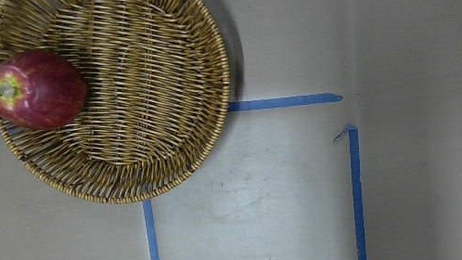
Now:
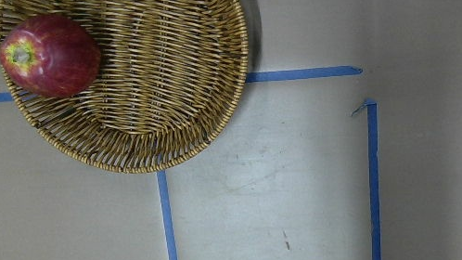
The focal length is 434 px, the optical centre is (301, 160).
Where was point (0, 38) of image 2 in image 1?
out of view
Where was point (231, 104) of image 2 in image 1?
[214, 133]
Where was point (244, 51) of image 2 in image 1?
[225, 81]
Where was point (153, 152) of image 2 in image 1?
[138, 182]
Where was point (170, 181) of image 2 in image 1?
[156, 211]
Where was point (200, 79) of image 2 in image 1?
[185, 109]
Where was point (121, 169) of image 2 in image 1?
[105, 200]
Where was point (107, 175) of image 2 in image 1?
[92, 207]
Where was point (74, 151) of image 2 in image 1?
[60, 183]
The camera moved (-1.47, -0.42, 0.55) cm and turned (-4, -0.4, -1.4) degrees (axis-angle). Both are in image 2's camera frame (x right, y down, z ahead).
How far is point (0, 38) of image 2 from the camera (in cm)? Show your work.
Match in image 1: out of view, so can't triangulate
Depth by eye ≈ 42.7 cm
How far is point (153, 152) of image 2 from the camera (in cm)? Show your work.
Match in image 1: (138, 182)
Lens distortion: small
With the camera's turn undone = (138, 182) rotated by (4, 0.4, 1.4) degrees = (141, 148)
Parallax in x = 141 - 153 = -12 px
Pixels from centre = 141 - 301 = -160 px
Depth = (focal length * move right - pixels from centre * move ahead) / parallax = (434 * (-1.47) - (-160) * 0.55) / (-12) = (-637.98 - (-88)) / (-12) = -549.98 / (-12) = 45.8 cm
